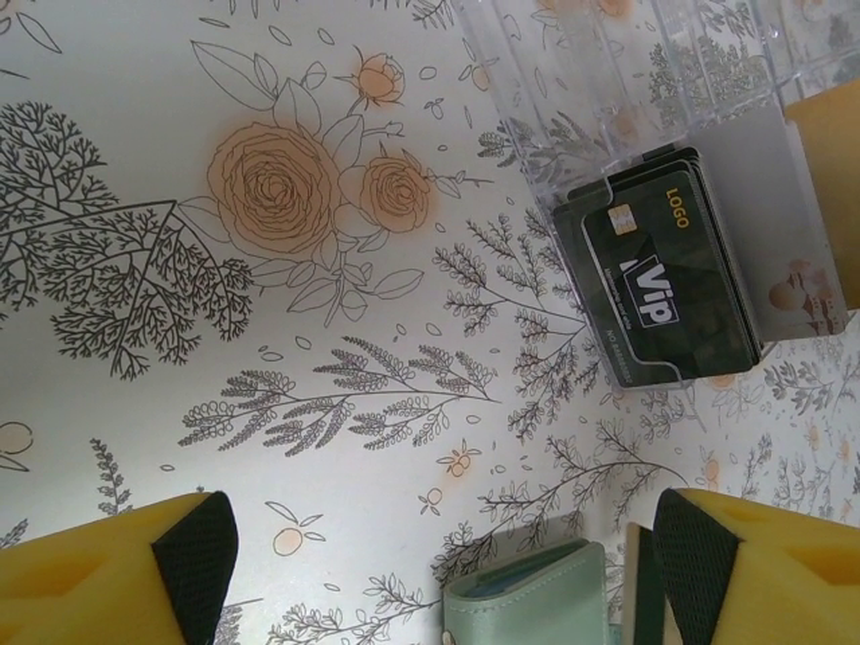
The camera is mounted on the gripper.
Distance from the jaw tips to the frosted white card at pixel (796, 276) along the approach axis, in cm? 12.1 cm
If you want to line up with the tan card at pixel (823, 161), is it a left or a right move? Right
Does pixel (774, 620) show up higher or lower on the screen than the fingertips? Lower
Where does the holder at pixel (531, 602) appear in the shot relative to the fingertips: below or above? Below
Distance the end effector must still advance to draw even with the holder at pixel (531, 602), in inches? 2.0 in
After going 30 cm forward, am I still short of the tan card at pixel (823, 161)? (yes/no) No
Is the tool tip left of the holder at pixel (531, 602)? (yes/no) Yes
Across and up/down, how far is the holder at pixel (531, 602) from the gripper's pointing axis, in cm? Right: 3.2 cm, then down: 9.4 cm
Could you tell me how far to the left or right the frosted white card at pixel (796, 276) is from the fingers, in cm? Right: 13.9 cm
